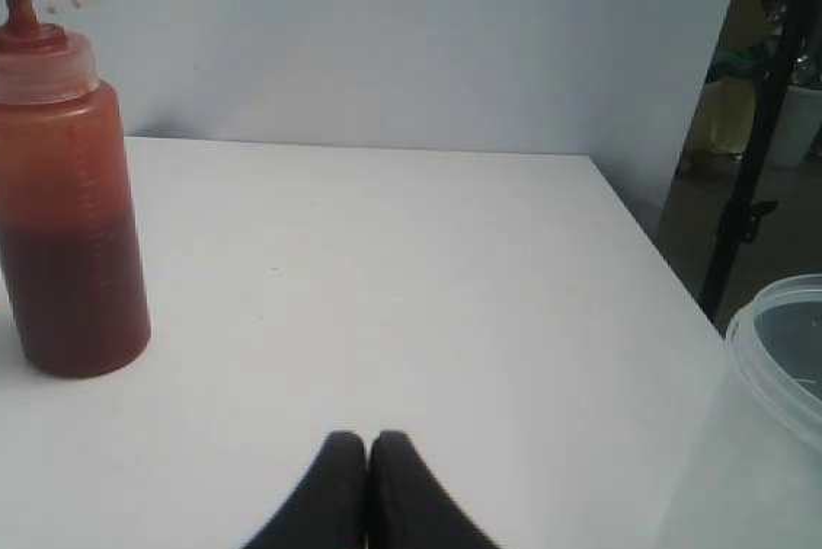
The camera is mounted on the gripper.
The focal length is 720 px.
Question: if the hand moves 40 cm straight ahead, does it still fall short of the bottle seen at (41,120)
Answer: No

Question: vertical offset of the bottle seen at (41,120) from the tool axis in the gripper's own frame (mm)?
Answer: Up 46 mm

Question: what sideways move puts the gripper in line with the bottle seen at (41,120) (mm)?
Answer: Left 138 mm

